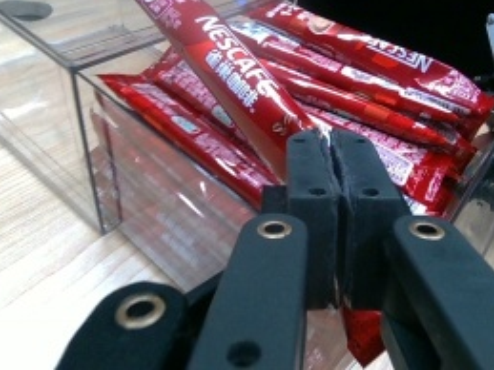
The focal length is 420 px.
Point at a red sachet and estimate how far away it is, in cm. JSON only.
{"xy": [266, 113], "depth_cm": 13.3}
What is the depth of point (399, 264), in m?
0.069
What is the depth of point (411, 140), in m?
0.181
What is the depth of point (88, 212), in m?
0.226
